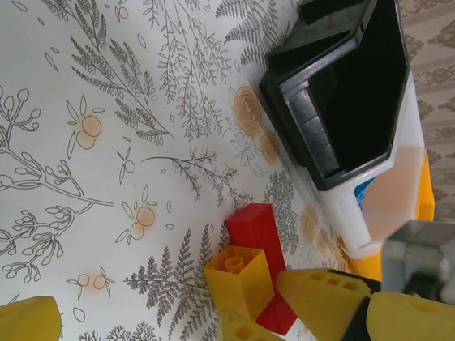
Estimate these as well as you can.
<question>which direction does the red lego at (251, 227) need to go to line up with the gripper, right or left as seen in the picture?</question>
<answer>left</answer>
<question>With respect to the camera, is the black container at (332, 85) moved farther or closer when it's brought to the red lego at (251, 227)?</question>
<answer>closer</answer>
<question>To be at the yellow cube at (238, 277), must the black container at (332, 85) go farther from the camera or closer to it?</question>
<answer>closer</answer>
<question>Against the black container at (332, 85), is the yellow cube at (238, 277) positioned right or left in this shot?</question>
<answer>left</answer>
